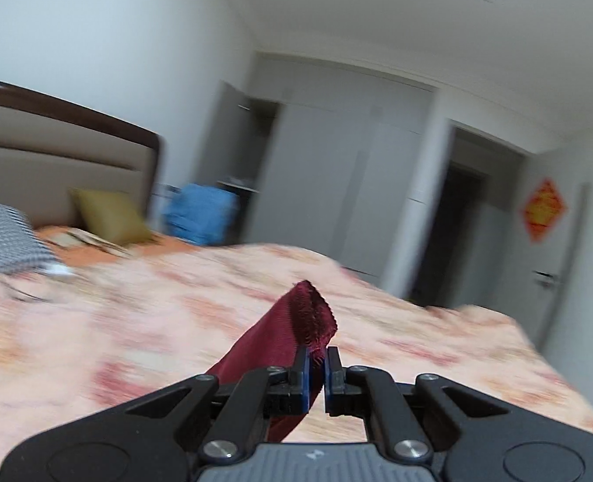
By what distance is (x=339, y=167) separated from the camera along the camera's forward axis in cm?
278.5

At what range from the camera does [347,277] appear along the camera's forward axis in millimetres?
1519

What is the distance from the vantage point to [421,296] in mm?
3938

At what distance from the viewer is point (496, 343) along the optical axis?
1017 millimetres

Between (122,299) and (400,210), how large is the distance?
2.456 metres

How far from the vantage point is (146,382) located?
0.409 metres

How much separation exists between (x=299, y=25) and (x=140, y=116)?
175.0 centimetres

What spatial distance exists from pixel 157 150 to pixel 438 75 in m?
2.453

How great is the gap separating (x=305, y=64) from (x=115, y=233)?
8.045 feet

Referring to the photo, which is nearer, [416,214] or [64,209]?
[64,209]

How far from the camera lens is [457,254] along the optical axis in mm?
4026

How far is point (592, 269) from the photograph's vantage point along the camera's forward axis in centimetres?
164.2

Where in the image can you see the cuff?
(312, 318)

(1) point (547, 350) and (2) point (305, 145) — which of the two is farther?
(2) point (305, 145)

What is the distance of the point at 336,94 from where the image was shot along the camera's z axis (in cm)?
278.4

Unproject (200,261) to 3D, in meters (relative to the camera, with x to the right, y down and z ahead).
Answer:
(-0.353, 0.070, 1.153)

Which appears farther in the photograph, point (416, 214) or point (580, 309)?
point (416, 214)

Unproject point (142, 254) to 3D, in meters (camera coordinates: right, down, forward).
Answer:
(-0.646, 0.041, 1.259)
